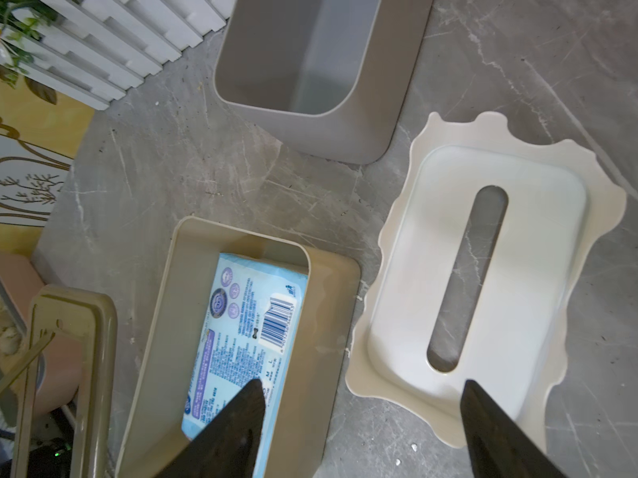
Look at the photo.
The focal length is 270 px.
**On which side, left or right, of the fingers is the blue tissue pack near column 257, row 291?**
left

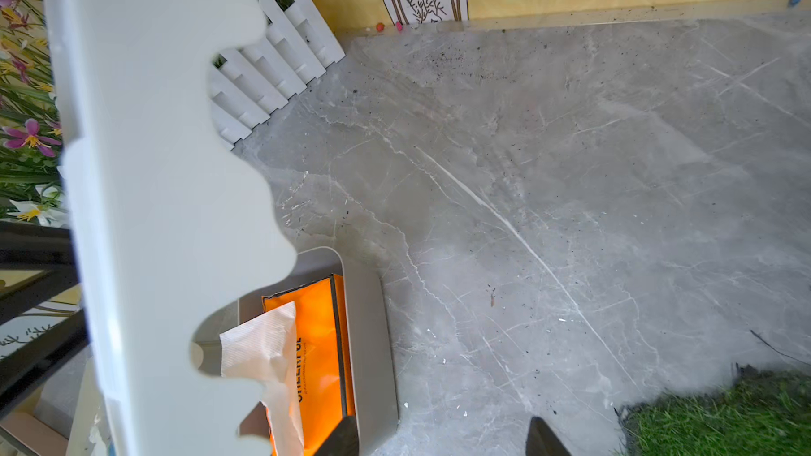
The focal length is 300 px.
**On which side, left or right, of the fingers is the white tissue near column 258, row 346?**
left

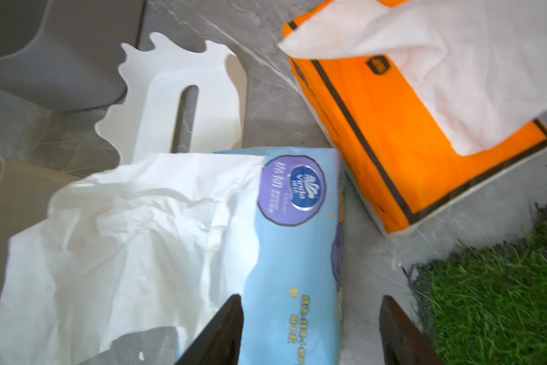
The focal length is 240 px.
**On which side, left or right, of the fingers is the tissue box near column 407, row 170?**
right

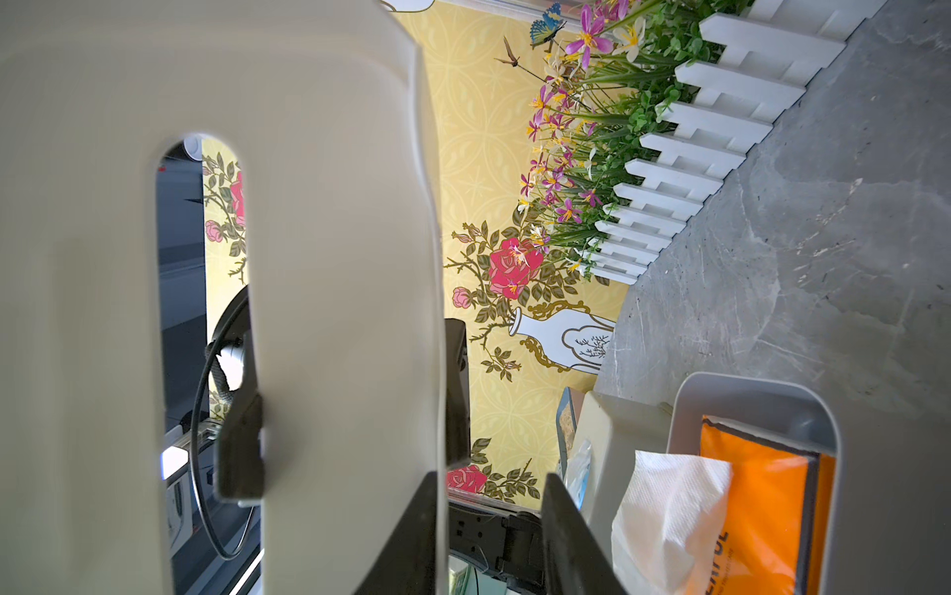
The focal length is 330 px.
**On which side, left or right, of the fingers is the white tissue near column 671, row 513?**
right

